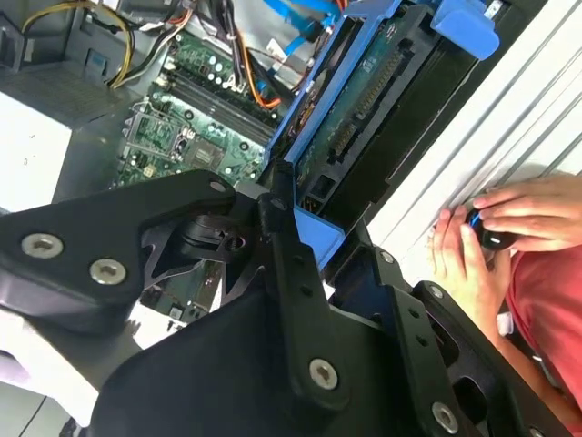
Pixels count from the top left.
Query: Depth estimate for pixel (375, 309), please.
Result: Pixel (375, 309) sits about 10.1cm away.
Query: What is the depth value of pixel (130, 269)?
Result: Roughly 6.9cm from the viewpoint.
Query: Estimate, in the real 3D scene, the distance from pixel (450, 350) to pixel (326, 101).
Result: Around 9.9cm, point to point.
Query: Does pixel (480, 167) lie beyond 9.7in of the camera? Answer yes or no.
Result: Yes.
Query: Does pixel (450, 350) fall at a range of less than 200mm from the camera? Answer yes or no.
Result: Yes.
